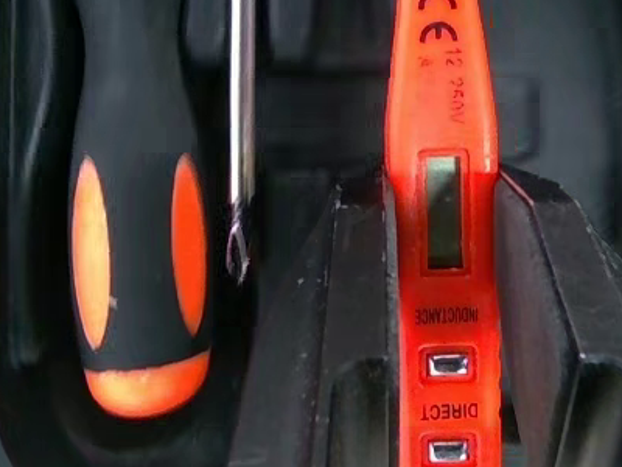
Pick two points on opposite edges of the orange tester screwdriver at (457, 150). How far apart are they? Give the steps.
True size ≈ 1.7 cm
Opposite edges: (384, 152), (498, 150)
Size in pixels = sqrt((498 - 384)^2 + (152 - 150)^2) = 114 px
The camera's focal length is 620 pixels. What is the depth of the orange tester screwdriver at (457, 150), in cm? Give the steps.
Distance = focal length * true size / size in pixels = 620 * 1.7 / 114 = 9.2 cm
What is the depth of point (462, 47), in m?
0.09
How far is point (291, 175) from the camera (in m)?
0.12
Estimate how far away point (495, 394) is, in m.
0.09
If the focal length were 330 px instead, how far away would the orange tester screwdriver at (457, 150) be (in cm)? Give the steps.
Distance = focal length * true size / size in pixels = 330 * 1.7 / 114 = 4.9 cm
